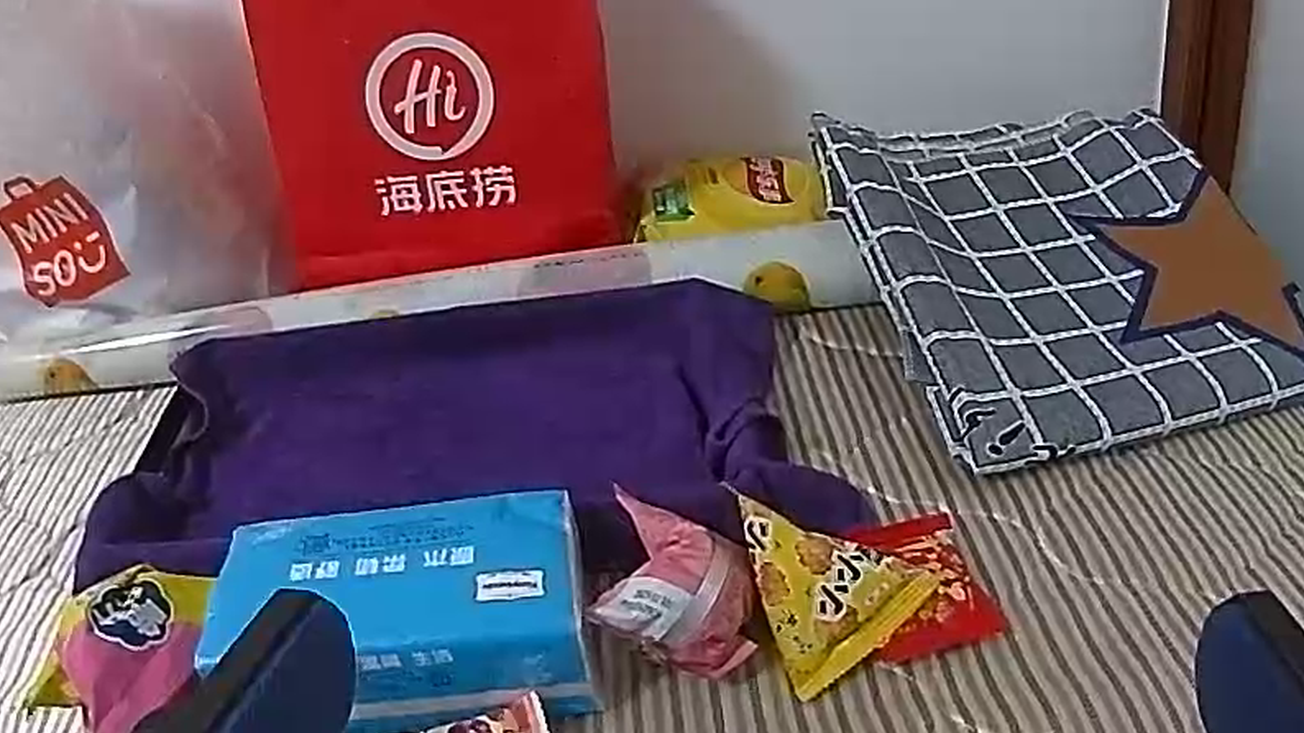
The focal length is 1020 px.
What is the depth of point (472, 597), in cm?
35.9
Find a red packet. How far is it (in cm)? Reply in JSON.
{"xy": [963, 610], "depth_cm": 40.7}
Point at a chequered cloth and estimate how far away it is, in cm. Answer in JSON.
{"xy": [1009, 299], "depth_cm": 58.8}
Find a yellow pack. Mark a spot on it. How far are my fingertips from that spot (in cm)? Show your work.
Where the fingertips would meet: pixel (788, 591), depth ≈ 12.9 cm
Yellow pack: pixel (836, 603), depth ≈ 39.3 cm
Forward = object depth - fingertip depth = 39.3 - 12.9 = 26.4 cm
Right of the fingertips ≈ 2.2 cm
Down from the fingertips ≈ 8.0 cm
Distance = √(forward² + right² + down²) = √(26.4² + 2.2² + 8.0²) = 27.7 cm
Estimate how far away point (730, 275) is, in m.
0.634
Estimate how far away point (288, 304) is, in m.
0.597
